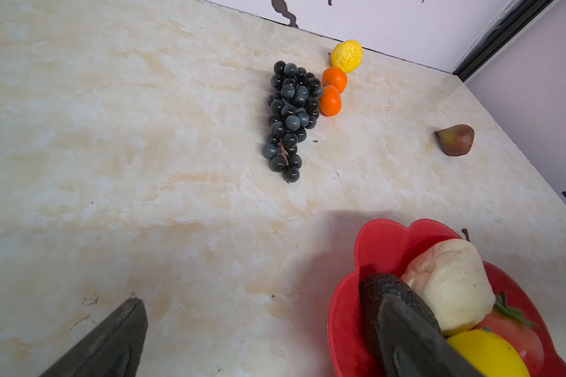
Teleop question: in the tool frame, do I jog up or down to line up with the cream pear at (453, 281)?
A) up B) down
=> B
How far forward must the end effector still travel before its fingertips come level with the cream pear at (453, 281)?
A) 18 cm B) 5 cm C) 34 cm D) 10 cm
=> D
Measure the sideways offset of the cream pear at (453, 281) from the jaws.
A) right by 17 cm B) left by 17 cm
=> A
